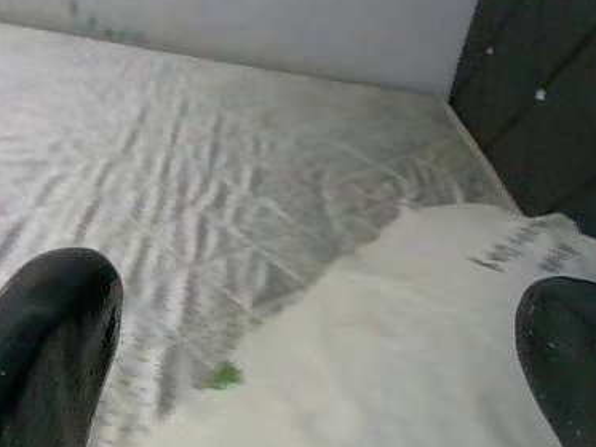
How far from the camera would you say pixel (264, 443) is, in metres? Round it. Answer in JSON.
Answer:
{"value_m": 0.39}
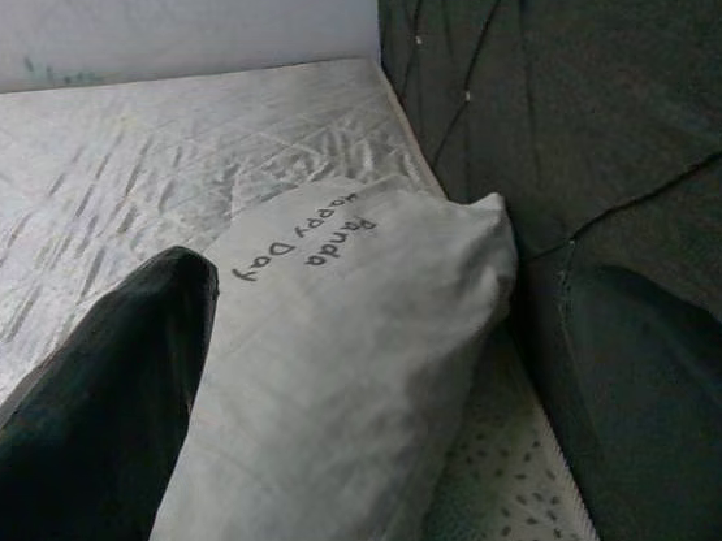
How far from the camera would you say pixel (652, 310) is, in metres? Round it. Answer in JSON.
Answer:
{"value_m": 0.08}
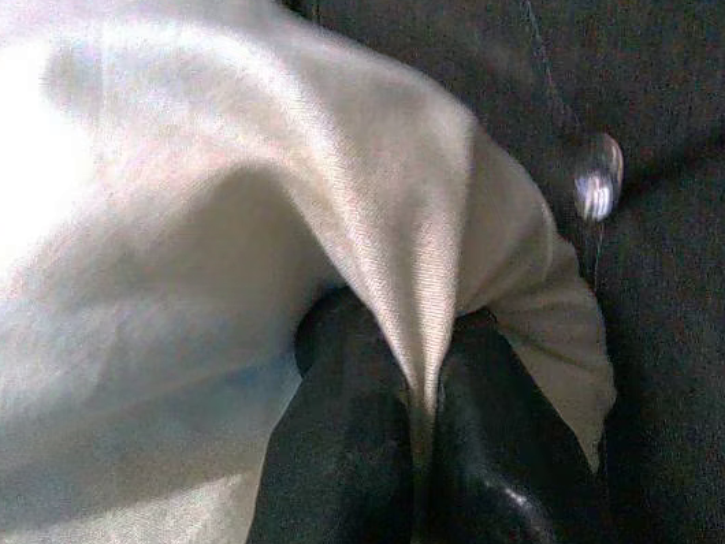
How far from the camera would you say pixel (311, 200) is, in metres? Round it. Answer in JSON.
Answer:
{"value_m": 0.08}
